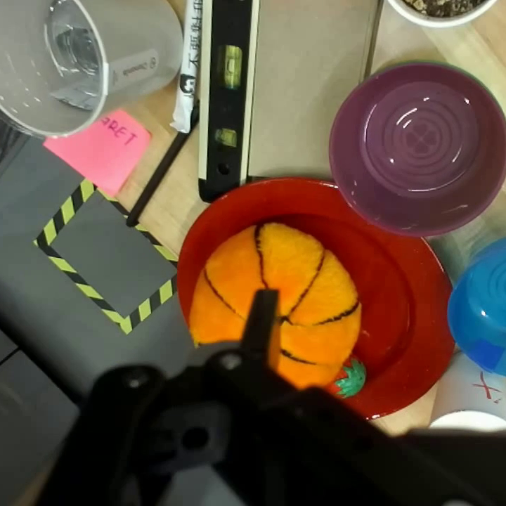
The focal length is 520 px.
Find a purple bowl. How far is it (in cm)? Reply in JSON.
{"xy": [421, 132], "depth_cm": 38.3}
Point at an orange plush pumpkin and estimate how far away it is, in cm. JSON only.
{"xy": [270, 257], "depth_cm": 38.8}
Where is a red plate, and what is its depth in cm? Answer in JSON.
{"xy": [405, 343], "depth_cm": 48.0}
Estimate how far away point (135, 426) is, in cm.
9.1
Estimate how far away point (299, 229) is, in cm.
44.9
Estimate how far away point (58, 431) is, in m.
2.22
